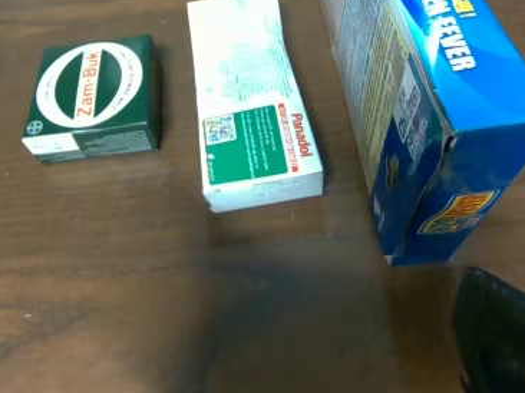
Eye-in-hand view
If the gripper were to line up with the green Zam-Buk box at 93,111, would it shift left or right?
left

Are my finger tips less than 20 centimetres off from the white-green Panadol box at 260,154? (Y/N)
Y.

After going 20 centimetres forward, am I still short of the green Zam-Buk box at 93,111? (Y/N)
N.

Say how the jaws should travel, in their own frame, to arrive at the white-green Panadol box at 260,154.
1.6 centimetres to the right, 2.1 centimetres down, 10.7 centimetres forward.

